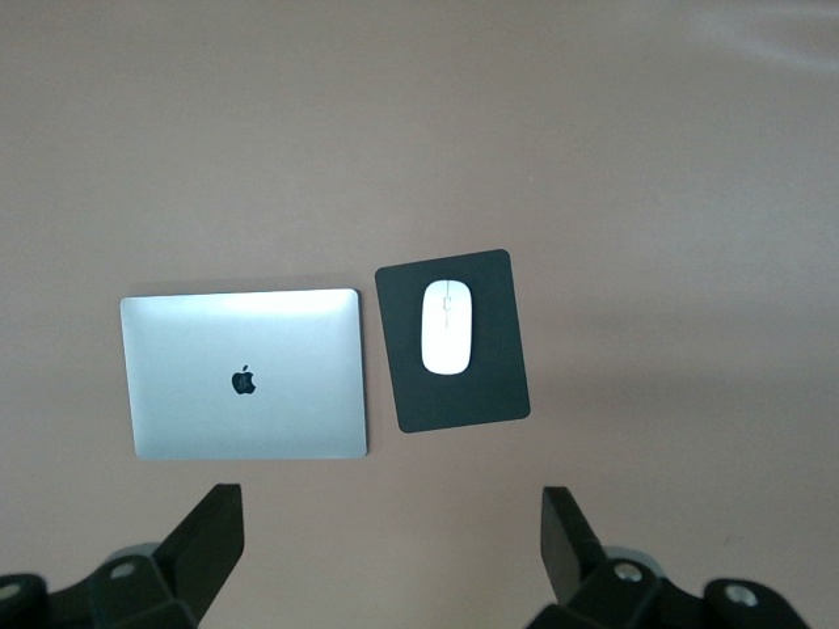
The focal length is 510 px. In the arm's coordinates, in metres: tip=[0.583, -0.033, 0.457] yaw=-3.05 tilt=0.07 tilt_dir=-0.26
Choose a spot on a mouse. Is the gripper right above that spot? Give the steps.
Mouse: pixel (447, 300)
Spot straight below the gripper: (438, 348)
Offset right in the image ≈ 0.012 m
Offset up in the image ≈ 0.056 m
Image right, in the arm's axes = (cos(yaw), sin(yaw)) = (cos(-3.05), sin(-3.05)) = (-0.996, -0.091)
Image up, in the arm's axes = (-sin(yaw), cos(yaw)) = (0.091, -0.996)
Move = offset right × image right + offset up × image up = 0.012 × (-0.996, -0.091) + 0.056 × (0.091, -0.996) = (-0.007, -0.057) m
New position = tip + move = (0.583, -0.033) + (-0.007, -0.057) = (0.576, -0.090) m
Distance to move = √((-0.007)² + (-0.057)²) = 0.057 m
Lined up (within 0.02 m)? 0.057 ≥ 0.02, so no
